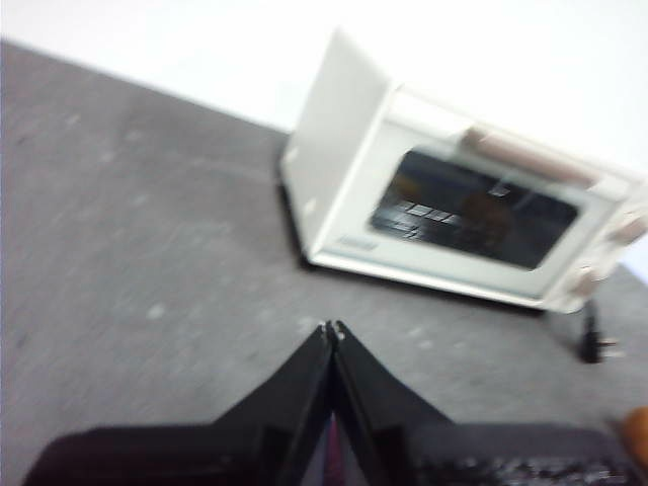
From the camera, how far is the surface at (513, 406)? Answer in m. 0.421m
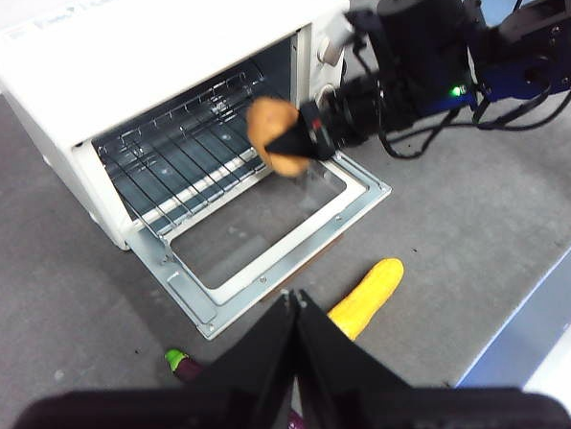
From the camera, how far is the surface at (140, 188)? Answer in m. 0.565m
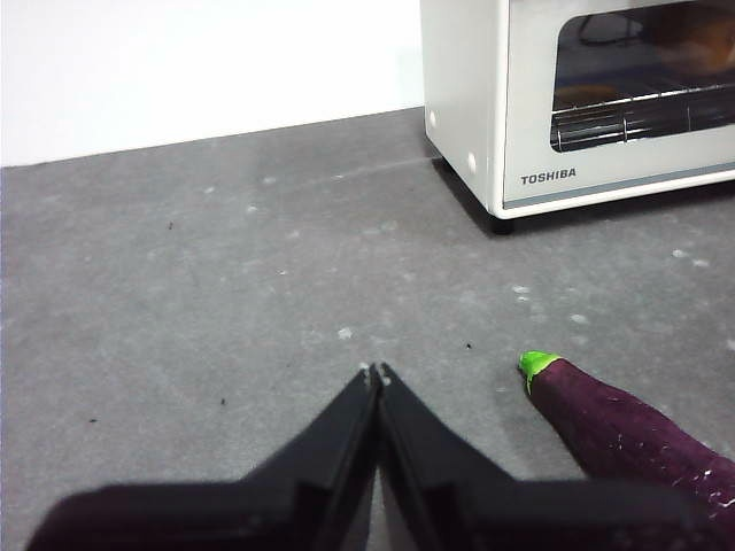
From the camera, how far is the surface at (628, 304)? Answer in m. 0.335m
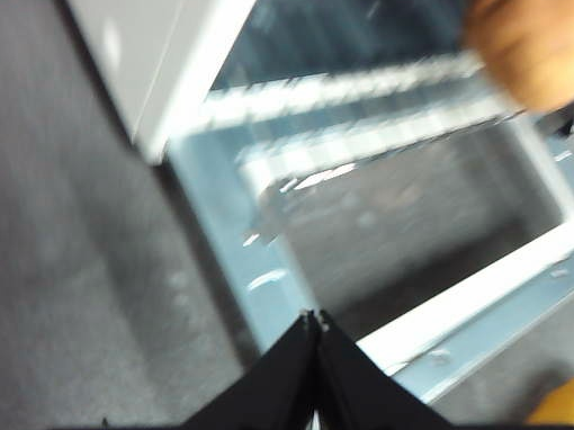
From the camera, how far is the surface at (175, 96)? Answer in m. 0.206m
